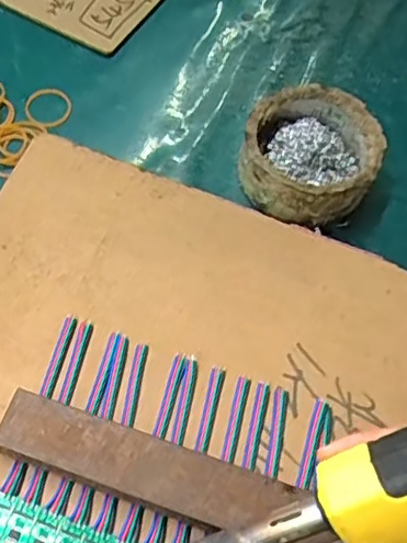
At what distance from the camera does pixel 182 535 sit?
0.29 meters

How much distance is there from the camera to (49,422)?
0.945ft

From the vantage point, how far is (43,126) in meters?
0.42

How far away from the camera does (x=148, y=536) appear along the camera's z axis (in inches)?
11.23

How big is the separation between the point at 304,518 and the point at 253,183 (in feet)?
0.72

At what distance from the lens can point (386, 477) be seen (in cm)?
21.6

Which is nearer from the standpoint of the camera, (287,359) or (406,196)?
(287,359)

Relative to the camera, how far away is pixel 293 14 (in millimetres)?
514

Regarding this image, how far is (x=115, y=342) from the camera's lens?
0.33 meters

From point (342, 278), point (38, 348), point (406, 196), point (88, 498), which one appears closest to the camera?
point (88, 498)

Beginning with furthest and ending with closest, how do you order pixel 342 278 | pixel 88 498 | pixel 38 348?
pixel 342 278
pixel 38 348
pixel 88 498

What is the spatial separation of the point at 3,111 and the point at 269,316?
9.16 inches

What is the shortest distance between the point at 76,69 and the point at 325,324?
0.26 metres

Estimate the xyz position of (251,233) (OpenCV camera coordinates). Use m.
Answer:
(0.028, -0.023, 0.380)

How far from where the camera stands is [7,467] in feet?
0.96

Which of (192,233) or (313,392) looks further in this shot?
(192,233)

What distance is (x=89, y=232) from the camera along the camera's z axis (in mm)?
368

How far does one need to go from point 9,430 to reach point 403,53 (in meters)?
0.40

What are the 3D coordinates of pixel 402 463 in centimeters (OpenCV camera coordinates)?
(6.6, 6.4, 21.7)

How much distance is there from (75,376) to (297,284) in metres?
0.14

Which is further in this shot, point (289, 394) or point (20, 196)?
point (20, 196)

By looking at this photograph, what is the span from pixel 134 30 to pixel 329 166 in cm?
19.0

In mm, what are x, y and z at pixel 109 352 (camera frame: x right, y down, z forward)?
(-50, 43, 329)
